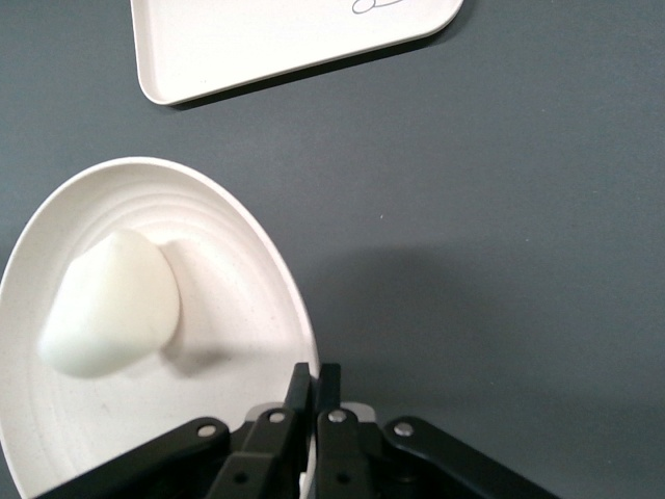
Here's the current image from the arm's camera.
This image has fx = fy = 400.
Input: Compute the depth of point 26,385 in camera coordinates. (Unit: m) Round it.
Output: 0.21
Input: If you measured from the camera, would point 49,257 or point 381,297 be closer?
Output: point 49,257
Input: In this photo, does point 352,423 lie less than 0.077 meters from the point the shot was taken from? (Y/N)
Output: N
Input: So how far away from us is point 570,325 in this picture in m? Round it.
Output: 0.28
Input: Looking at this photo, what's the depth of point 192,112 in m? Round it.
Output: 0.37
